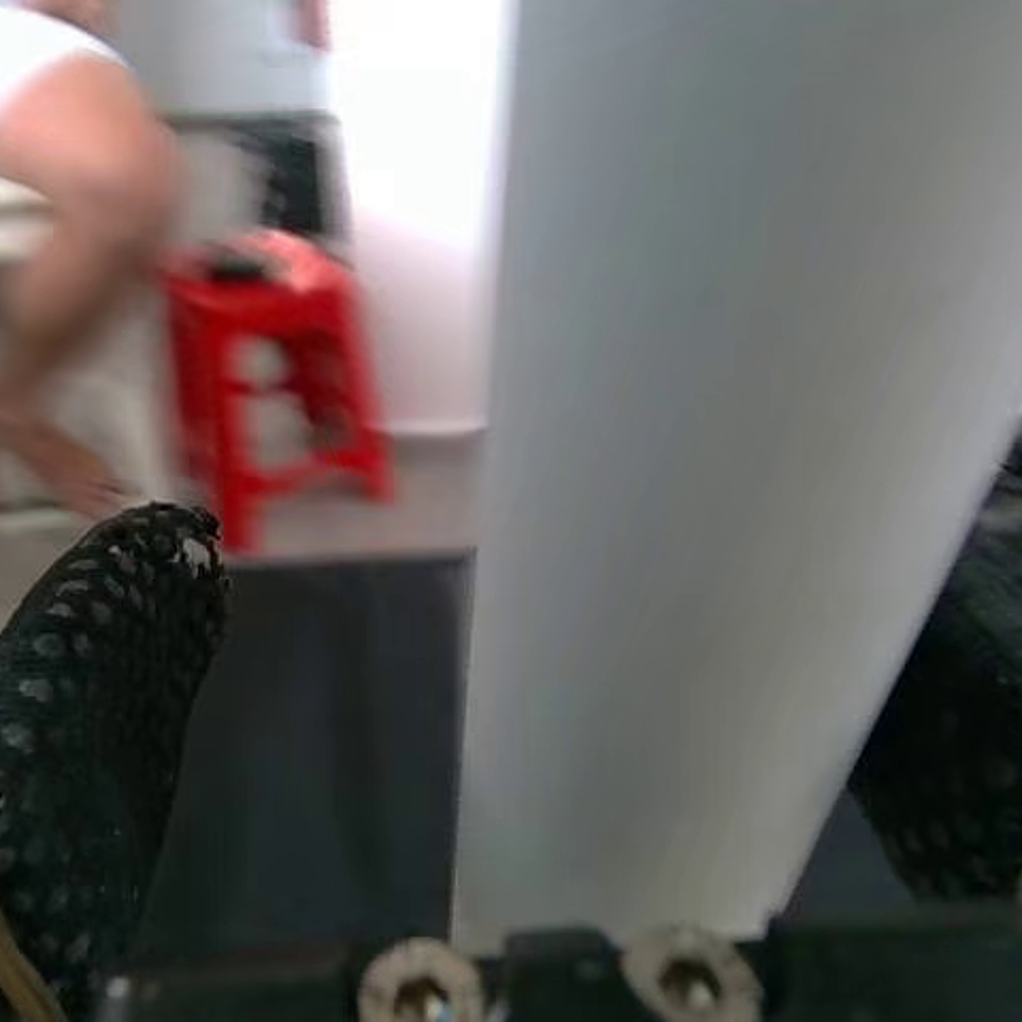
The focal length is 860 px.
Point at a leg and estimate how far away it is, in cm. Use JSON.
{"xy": [733, 424], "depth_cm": 5.8}
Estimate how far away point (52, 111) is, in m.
0.815
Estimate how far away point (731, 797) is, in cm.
6.7
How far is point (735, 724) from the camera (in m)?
0.063
